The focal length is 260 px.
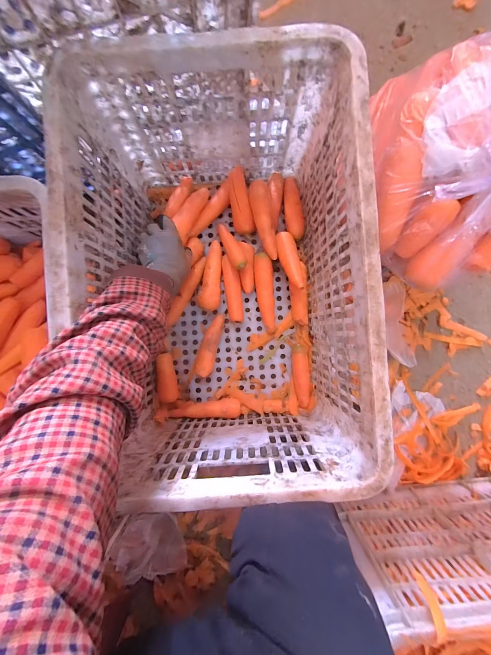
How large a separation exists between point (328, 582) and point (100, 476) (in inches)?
7.04

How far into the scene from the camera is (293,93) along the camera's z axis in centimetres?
36.0

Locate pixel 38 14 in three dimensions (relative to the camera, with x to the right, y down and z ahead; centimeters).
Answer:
(-21.4, -32.3, 27.3)

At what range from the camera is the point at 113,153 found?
0.409m

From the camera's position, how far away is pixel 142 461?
0.367 metres

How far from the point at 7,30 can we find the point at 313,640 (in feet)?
1.945

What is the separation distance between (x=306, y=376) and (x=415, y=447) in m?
0.284

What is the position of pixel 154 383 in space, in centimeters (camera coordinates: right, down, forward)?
(-17.8, 11.0, 51.6)

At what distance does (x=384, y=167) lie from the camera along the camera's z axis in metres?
0.324

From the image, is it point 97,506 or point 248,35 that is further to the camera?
point 248,35

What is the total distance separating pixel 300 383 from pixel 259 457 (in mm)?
200

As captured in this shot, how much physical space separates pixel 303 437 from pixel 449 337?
0.406m

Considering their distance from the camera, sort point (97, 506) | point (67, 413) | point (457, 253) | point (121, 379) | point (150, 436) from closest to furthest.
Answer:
point (97, 506) < point (67, 413) < point (121, 379) < point (457, 253) < point (150, 436)

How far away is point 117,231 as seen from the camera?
0.410m

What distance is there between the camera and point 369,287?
0.291m

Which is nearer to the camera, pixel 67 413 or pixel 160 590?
pixel 67 413

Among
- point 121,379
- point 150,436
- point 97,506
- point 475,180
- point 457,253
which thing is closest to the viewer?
point 97,506

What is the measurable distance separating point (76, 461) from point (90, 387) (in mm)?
60

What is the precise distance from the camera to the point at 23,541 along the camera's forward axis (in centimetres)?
13.5

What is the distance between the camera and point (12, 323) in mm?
423

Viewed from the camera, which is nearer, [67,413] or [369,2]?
[67,413]

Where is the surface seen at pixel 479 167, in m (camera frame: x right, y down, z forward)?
(0.251, -0.172, 0.284)

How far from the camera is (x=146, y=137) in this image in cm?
42.3
